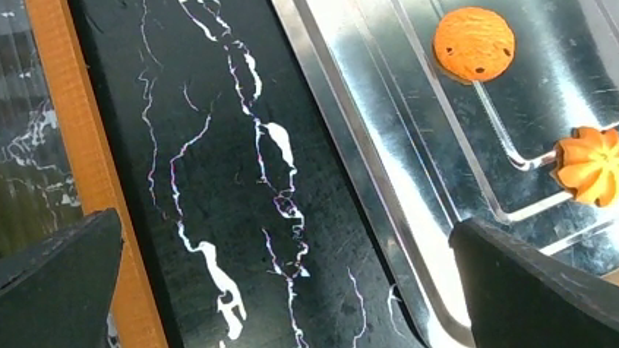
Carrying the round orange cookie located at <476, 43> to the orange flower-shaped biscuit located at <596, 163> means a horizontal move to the right in the frame.
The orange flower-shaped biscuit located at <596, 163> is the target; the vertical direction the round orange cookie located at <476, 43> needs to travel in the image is down.
